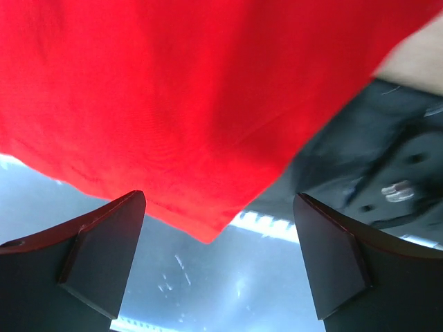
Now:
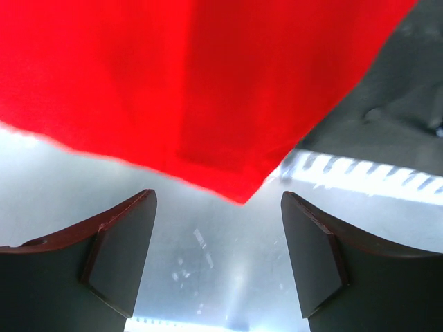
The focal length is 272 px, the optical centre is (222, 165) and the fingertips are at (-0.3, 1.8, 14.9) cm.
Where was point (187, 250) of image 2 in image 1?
[170, 268]
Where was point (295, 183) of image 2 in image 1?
[249, 232]
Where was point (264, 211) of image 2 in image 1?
[227, 248]
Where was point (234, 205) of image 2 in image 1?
[202, 242]
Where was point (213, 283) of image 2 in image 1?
[192, 297]
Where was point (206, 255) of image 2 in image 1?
[185, 274]
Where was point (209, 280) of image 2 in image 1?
[189, 294]
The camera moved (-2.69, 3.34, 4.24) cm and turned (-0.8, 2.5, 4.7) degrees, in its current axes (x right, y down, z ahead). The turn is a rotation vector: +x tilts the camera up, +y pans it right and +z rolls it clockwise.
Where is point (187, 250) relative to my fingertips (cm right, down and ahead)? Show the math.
Same point in image 1: (170, 268)
Lens distortion: small
Without the rotation = (170, 268) rotated by (0.8, -2.5, -4.7) degrees = (166, 269)
Shift in x = 166 - 187 = -21 px
Pixels from centre = 166 - 222 = -56 px
Depth = (focal length × move right - pixels from centre × move ahead) / shift = (272 × (-2.69) - (-56) × 4.24) / (-21) = (-731.68 - (-237.44)) / (-21) = -494.24 / (-21) = 23.5 cm
Right of the camera = (x - centre x) × depth / focal length = (187 - 222) × 23.5 / 272 = -3.0 cm
Down from the camera = (y - centre y) × depth / focal length = (250 - 165) × 23.5 / 272 = 7.3 cm
Offset = (right, down, depth) - fingertips = (-3.0, 7.3, 23.5) - (-0.3, 1.8, 14.9) = (-2.7, 5.5, 8.6) cm
Between the fingers? no
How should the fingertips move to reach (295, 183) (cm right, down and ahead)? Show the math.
Same point in image 1: (249, 232)
Lens distortion: small
Without the rotation = (249, 232) rotated by (0.8, -2.5, -4.7) degrees = (242, 226)
Shift in x = 242 - 295 = -53 px
Pixels from centre = 242 - 222 = 20 px
Depth = (focal length × move right - pixels from centre × move ahead) / shift = (272 × (-2.69) - 20 × 4.24) / (-53) = (-731.68 - 84.8) / (-53) = -816.48 / (-53) = 15.4 cm
Right of the camera = (x - centre x) × depth / focal length = (295 - 222) × 15.4 / 272 = 4.1 cm
Down from the camera = (y - centre y) × depth / focal length = (183 - 165) × 15.4 / 272 = 1.0 cm
Offset = (right, down, depth) - fingertips = (4.1, 1.0, 15.4) - (-0.3, 1.8, 14.9) = (4.4, -0.8, 0.5) cm
Between the fingers? maybe
